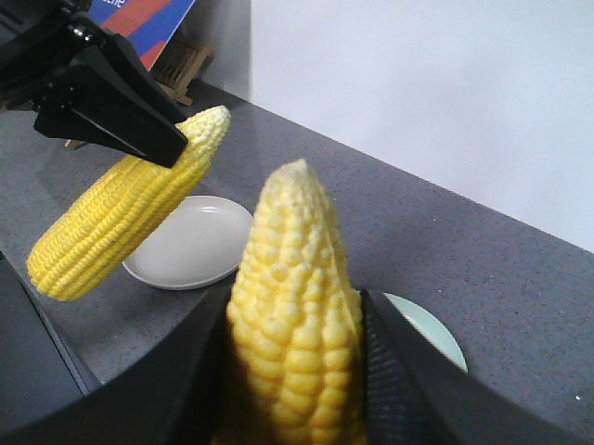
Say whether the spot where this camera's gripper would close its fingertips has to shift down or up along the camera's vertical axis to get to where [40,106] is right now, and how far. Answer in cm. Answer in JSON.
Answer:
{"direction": "up", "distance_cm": 8.6}

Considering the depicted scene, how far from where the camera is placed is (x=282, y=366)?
9.8cm

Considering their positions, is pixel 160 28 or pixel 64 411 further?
pixel 160 28

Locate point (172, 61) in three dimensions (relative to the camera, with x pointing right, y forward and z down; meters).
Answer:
(-0.307, 1.128, -0.357)

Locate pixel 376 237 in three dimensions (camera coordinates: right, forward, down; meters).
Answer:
(0.126, 0.746, 0.048)

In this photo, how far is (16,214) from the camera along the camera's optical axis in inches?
31.48

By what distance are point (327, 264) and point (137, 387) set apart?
48mm

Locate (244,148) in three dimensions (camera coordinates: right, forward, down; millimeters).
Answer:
(-113, 969, -125)

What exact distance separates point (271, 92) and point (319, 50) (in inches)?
7.79

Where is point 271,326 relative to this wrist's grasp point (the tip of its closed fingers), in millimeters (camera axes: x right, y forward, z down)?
(-6, -21, -5)

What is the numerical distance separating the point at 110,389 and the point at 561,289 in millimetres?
725

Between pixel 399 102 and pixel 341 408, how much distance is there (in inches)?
31.33

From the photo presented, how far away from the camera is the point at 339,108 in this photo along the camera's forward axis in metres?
0.953

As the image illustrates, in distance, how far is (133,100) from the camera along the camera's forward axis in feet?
0.864

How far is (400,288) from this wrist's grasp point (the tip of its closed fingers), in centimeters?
56.5

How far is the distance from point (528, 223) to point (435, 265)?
0.648ft

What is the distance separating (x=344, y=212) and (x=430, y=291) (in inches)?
7.66

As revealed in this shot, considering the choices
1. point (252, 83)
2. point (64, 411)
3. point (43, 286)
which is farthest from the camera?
point (252, 83)

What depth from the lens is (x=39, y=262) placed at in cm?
31.0

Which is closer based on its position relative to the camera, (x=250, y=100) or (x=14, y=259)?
(x=14, y=259)

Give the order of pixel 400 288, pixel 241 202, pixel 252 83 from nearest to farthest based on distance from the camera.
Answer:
pixel 400 288
pixel 241 202
pixel 252 83

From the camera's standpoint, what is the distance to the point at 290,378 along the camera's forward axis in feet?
0.321

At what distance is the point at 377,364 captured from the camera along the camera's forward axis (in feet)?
0.316

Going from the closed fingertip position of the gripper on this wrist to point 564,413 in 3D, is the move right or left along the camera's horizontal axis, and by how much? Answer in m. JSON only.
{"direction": "right", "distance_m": 0.297}

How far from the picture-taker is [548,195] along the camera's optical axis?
728 millimetres

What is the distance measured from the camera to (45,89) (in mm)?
248

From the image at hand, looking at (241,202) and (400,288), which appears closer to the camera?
(400,288)
